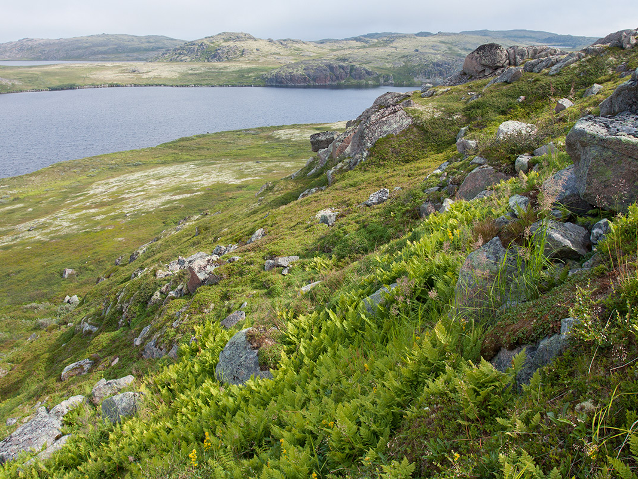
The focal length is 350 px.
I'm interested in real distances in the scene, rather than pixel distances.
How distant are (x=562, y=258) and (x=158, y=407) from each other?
1026 centimetres

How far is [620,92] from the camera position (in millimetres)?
8449

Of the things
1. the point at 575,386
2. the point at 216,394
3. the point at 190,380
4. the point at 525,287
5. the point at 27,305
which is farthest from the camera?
the point at 27,305

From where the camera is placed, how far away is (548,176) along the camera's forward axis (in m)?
8.30

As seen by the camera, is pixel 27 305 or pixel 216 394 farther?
pixel 27 305

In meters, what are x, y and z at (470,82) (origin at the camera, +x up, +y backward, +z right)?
(19.98, -44.91, 19.34)

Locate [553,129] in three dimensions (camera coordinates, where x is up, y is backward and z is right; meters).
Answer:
(4.82, -15.30, 10.27)

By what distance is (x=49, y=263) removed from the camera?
52.5 m

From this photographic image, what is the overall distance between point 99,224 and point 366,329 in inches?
2762

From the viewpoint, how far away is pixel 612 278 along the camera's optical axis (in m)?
4.82

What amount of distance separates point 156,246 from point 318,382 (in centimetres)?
4002

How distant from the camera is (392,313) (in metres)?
7.65

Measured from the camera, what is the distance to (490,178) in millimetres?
14710

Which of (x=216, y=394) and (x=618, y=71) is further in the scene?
(x=618, y=71)

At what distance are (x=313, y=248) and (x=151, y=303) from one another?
1092 cm

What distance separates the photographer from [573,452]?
132 inches

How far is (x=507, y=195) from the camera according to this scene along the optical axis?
31.1 ft

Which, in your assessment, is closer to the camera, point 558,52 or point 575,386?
point 575,386

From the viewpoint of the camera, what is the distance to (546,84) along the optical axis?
3254 cm

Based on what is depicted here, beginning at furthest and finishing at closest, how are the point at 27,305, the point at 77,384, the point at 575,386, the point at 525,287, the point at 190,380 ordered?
1. the point at 27,305
2. the point at 77,384
3. the point at 190,380
4. the point at 525,287
5. the point at 575,386

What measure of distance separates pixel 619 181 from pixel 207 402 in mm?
10068

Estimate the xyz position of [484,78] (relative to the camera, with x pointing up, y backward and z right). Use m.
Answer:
(22.25, -48.48, 22.87)

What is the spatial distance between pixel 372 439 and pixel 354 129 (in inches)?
1490
